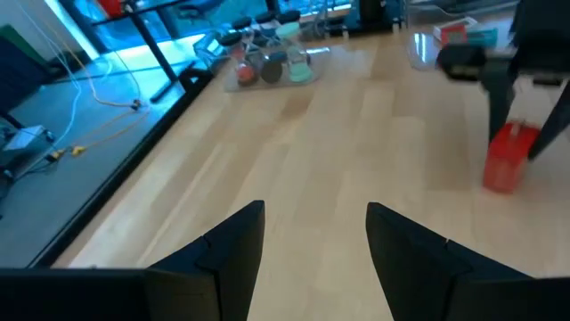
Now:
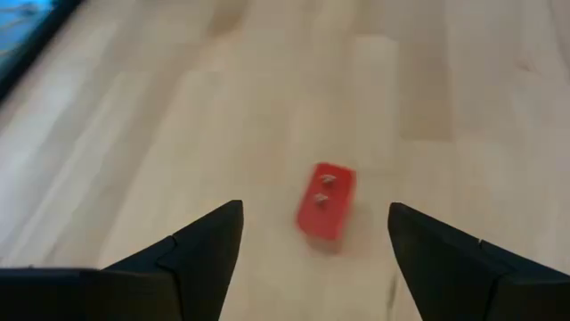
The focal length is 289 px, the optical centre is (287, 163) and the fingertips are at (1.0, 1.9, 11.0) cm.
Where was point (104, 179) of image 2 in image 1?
[202, 218]
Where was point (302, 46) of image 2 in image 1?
[352, 126]
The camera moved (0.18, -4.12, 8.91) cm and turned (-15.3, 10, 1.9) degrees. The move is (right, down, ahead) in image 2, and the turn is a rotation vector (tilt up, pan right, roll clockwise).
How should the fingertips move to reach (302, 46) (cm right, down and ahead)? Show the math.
Match in image 1: (352, 126)
Lens distortion: small
Without the rotation = (352, 126) rotated by (15.3, -10, -1.9) degrees = (300, 43)
Disparity in y = 43 - 46 = -3 px, too small to triangulate
Estimated depth ≈ 33.1 cm
Right of the camera = (x - centre x) · depth / focal length = (302 - 287) · 33.1 / 289 = 1.7 cm
Down from the camera = (y - centre y) · depth / focal length = (46 - 163) · 33.1 / 289 = -13.4 cm
Offset = (right, down, depth) - fingertips = (1.7, -13.4, 33.1) - (1.0, 1.9, 11.0) = (0.7, -15.3, 22.1) cm
Would closing now pinch that exact spot? no
